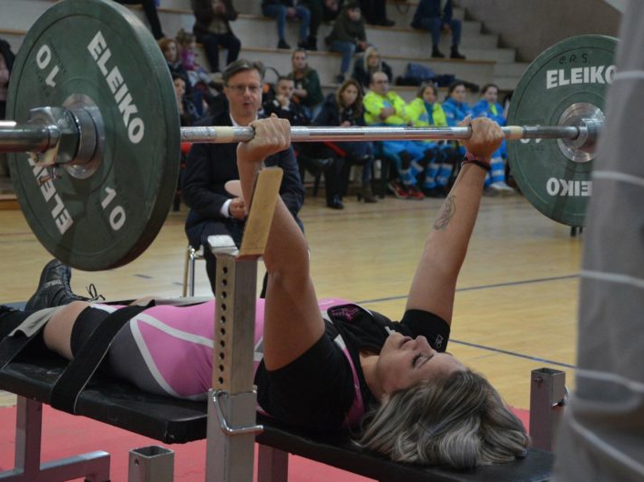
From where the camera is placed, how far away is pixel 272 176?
1.73 meters

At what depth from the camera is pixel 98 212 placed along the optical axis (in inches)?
73.9

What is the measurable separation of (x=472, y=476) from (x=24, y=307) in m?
1.66

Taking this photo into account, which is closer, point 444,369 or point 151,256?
point 444,369

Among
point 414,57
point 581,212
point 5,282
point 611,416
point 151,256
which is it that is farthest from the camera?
point 414,57

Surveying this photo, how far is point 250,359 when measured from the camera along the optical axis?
1.85 m

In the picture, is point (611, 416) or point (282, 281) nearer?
point (611, 416)

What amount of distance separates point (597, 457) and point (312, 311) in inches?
55.3

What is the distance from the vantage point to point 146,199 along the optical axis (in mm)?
1747

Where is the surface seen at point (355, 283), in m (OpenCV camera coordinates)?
(0.19, 0.24, 5.64)

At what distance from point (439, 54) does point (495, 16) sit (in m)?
1.96

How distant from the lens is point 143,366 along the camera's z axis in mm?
2276

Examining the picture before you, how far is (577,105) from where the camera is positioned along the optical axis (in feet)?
10.2

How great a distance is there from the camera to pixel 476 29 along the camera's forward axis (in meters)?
14.5

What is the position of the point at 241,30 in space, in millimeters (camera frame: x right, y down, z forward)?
(-923, -2428, 11512)

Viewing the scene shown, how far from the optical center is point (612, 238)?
587 millimetres

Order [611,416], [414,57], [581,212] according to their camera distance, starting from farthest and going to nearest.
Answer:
1. [414,57]
2. [581,212]
3. [611,416]

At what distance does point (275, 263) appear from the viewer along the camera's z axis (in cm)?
194

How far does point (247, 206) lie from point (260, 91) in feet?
8.23

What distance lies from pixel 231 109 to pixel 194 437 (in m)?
2.37

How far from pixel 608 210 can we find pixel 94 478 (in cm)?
239

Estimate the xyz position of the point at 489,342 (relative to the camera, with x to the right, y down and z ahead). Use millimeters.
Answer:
(722, 437, 4308)

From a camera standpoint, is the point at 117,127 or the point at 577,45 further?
the point at 577,45
